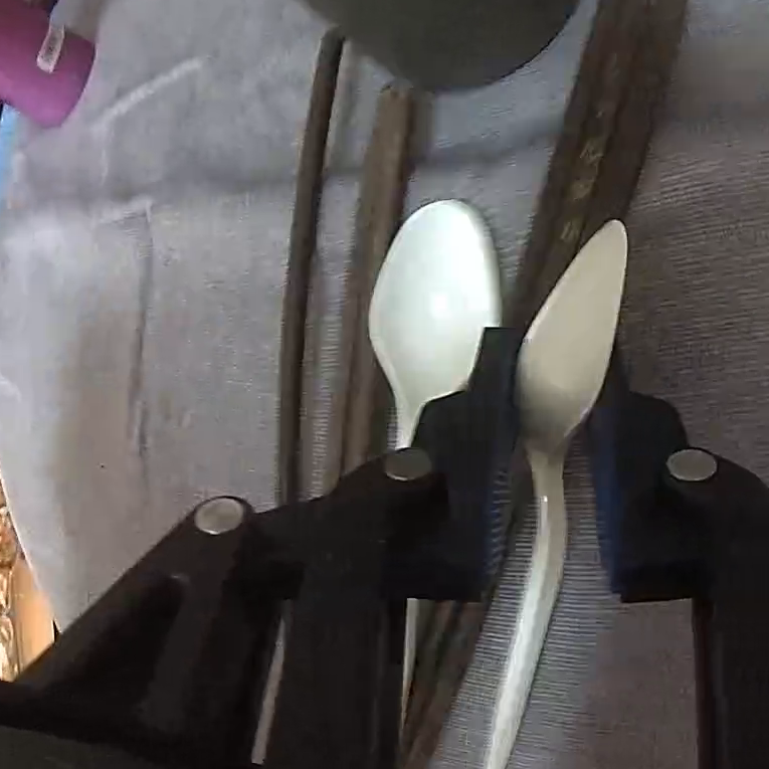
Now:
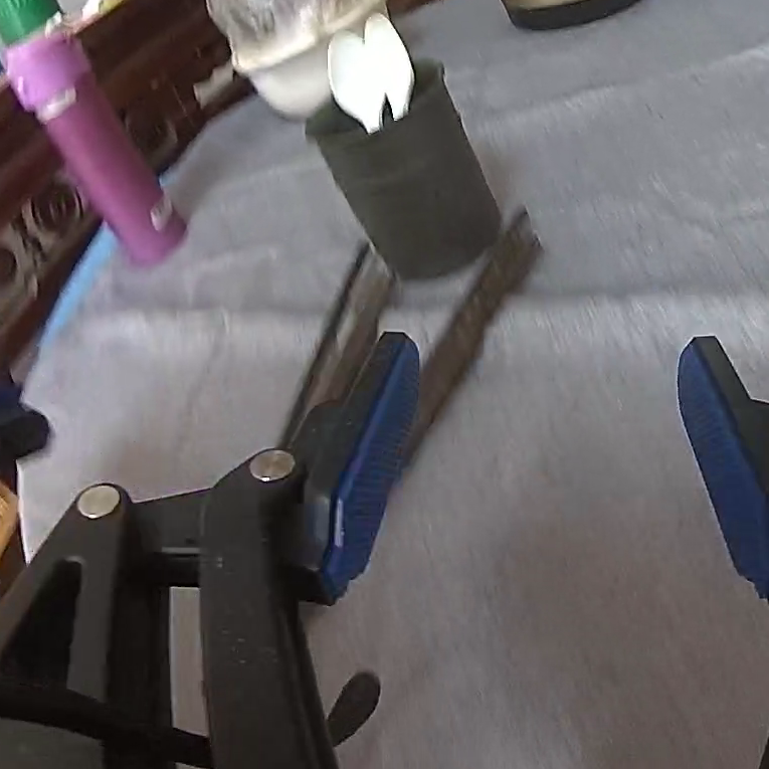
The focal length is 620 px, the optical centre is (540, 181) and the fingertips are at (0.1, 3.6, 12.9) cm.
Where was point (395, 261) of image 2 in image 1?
[400, 64]
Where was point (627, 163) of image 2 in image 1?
out of view
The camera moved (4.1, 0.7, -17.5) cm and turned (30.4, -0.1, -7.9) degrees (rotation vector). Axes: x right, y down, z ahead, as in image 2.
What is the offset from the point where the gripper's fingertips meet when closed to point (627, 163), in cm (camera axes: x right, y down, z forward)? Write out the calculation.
Same point in image 1: out of view, so can't triangulate
Depth ≈ 37.3 cm
Right of the camera = (x − centre x) × depth / focal length = (627 − 540) × 37.3 / 620 = 5.2 cm
Down from the camera = (y − centre y) × depth / focal length = (163 − 181) × 37.3 / 620 = -1.1 cm
Offset = (right, down, depth) − fingertips = (5.2, -1.1, 37.3) − (0.1, 3.6, 12.9) = (5.1, -4.7, 24.4) cm
Between the fingers? no
